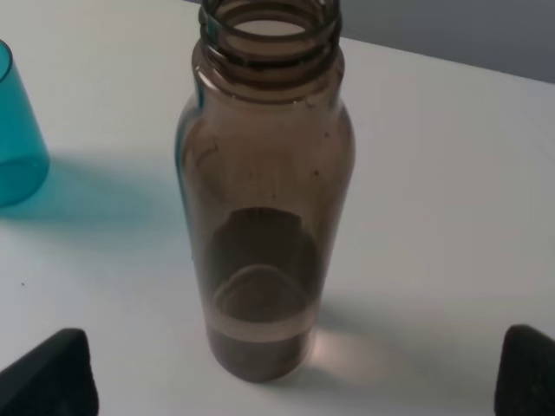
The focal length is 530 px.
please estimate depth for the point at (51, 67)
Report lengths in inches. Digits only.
16.7

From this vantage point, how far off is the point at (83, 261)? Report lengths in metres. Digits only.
0.330

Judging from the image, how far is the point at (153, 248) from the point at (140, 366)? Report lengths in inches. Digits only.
3.0

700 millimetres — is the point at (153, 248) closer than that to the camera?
Yes

